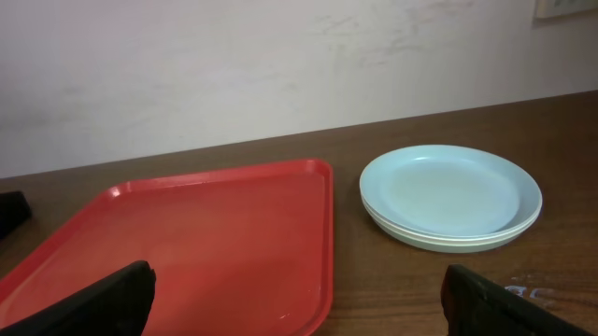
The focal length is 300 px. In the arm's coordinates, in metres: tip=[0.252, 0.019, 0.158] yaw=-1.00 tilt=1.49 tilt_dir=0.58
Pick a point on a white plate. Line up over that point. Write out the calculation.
White plate: at (447, 191)
Going straight down, the gripper lands: below the image
Offset right in the image ≈ 0.157 m
Offset up in the image ≈ 0.246 m
Image right, in the arm's axes = (cos(yaw), sin(yaw)) = (cos(-1.00), sin(-1.00)) = (0.540, -0.841)
Image up, in the arm's axes = (-sin(yaw), cos(yaw)) = (0.841, 0.540)
Move = offset right · image right + offset up · image up = 0.157 · (0.540, -0.841) + 0.246 · (0.841, 0.540) = (0.292, 0.001) m
New position = tip + move = (0.252, 0.019) + (0.292, 0.001) = (0.544, 0.020) m
Distance to move = √(0.292² + 0.001²) = 0.292 m
Already lined up (within 0.02 m)? 0.292 ≥ 0.02, so no
